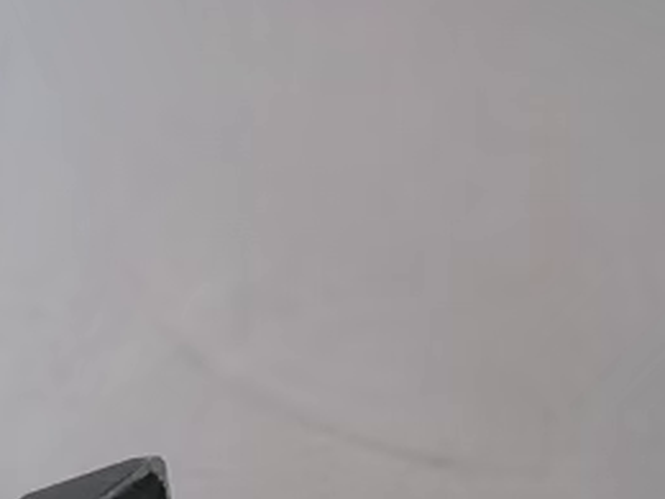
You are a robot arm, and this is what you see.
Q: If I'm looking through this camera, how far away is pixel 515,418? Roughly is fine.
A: 6 in.
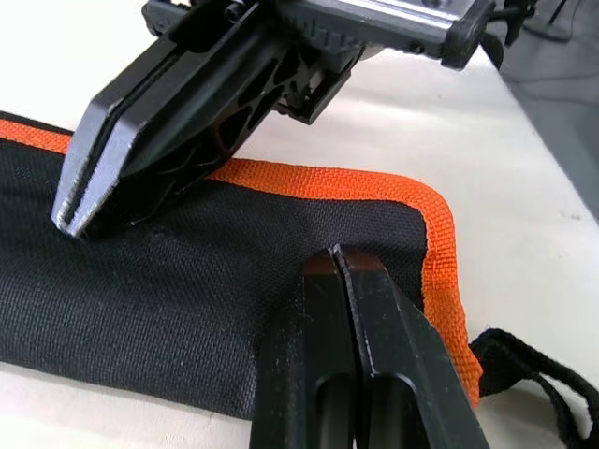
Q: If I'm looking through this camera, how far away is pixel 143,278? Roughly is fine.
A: 3 in.
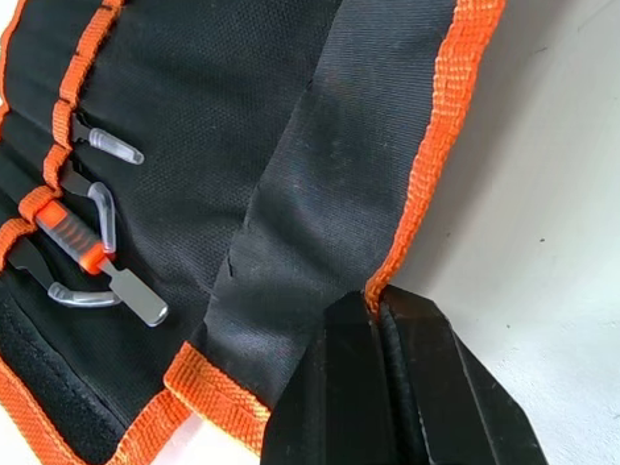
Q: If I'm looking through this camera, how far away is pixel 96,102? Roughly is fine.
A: 6 in.
